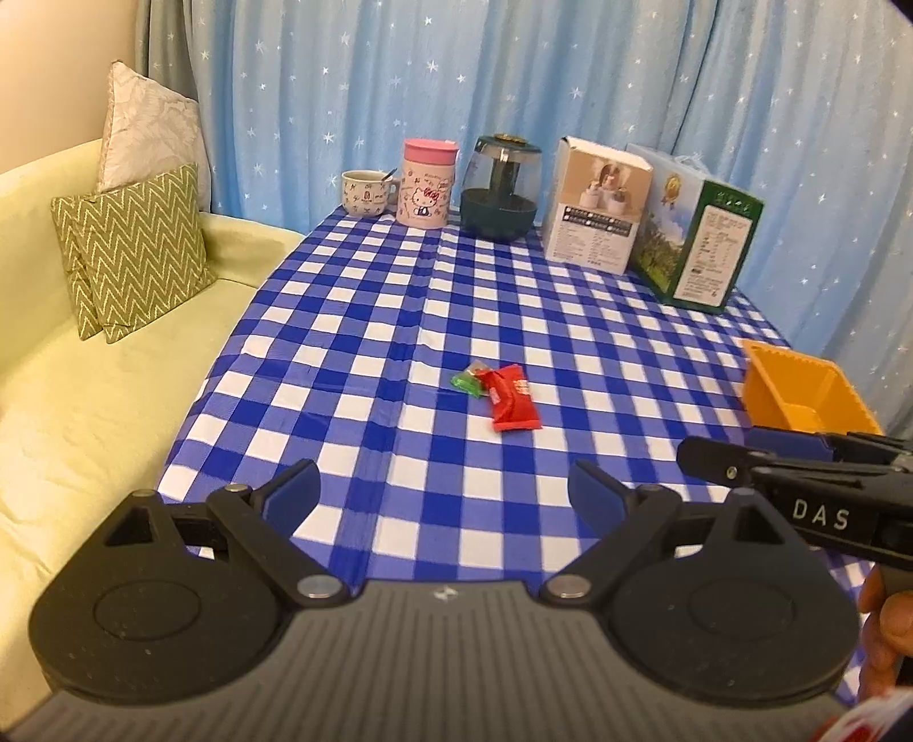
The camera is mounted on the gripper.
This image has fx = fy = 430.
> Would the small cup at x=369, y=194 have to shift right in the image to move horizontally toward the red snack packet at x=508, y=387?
Yes
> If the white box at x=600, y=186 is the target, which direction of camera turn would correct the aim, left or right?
Right
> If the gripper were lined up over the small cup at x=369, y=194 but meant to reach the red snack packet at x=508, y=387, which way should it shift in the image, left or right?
Right
